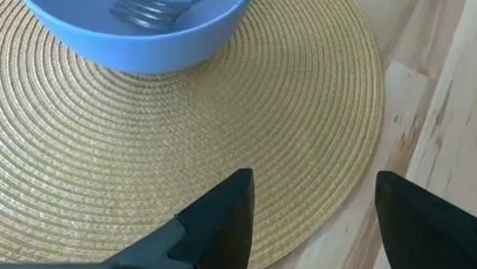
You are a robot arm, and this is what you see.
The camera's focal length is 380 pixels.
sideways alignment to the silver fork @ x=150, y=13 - 4.6 inches to the left
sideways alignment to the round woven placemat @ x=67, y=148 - 6.1 inches to the left
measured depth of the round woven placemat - 9.8 inches
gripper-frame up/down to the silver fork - 1.4 inches up
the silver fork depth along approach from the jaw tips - 8.1 inches
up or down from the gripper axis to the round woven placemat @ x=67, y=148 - down
